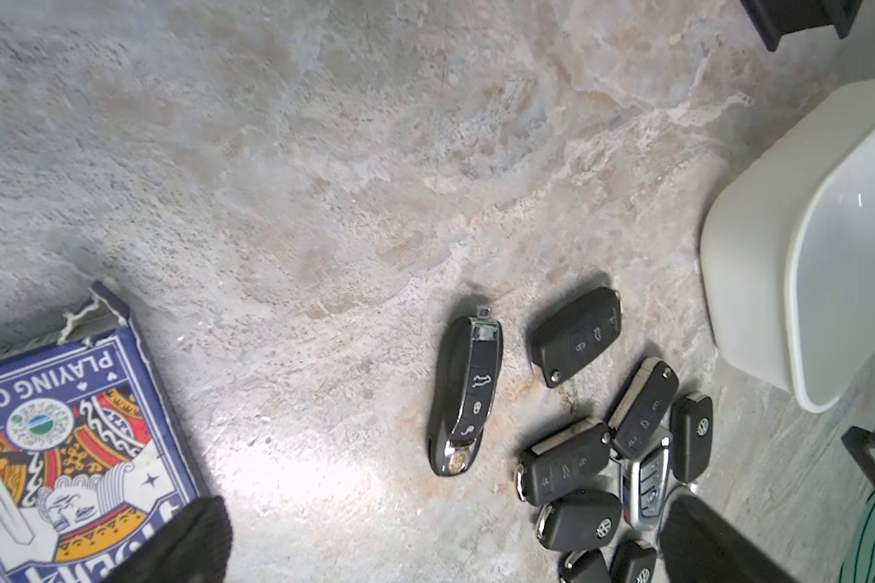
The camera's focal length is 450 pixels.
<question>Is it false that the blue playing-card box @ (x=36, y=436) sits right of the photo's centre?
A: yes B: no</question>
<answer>A: yes</answer>
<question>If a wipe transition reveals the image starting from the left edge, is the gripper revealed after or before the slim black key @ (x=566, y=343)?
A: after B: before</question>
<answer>B: before</answer>
